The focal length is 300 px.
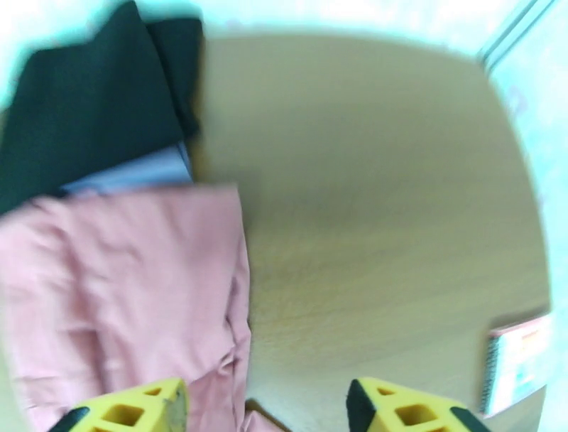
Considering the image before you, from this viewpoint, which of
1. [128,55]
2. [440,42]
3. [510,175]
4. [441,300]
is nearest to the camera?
[128,55]

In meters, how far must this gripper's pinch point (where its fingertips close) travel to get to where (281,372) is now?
0.132

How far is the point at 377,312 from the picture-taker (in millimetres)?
225

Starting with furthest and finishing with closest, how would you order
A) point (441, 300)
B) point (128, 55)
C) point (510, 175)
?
point (510, 175), point (441, 300), point (128, 55)

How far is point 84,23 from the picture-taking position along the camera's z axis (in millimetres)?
222

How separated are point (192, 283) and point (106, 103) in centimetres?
15.7

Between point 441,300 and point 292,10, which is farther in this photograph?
point 292,10

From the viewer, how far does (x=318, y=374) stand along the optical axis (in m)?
0.212

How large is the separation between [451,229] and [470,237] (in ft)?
0.089

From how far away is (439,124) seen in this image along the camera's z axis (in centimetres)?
26.7

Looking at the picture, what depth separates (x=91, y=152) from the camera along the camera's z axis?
0.604ft

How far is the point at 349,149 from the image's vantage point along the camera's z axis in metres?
0.249

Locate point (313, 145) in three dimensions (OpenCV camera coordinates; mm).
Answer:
(33, -78, 247)

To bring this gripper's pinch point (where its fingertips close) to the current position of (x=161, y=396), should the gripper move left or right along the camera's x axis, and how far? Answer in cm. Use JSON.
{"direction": "left", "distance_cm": 3.4}

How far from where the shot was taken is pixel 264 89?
254mm

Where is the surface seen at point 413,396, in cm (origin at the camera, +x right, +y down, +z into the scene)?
(4.1, 4.6, 7.0)

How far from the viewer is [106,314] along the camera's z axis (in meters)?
0.201

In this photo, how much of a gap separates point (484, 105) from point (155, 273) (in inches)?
16.69

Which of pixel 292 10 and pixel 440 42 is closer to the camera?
pixel 292 10

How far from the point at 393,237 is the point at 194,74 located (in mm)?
219

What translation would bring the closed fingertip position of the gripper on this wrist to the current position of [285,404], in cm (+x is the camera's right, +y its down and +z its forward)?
(0.7, 8.1, 11.6)

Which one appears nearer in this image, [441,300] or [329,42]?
[441,300]

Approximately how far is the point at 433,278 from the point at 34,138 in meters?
0.375

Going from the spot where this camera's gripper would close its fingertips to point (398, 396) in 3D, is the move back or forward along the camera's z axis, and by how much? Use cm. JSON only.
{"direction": "back", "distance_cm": 1.8}

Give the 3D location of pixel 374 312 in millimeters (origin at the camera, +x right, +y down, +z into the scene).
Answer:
(80, 60, 225)

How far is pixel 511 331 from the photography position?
0.703ft

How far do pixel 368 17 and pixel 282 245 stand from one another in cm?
32.5
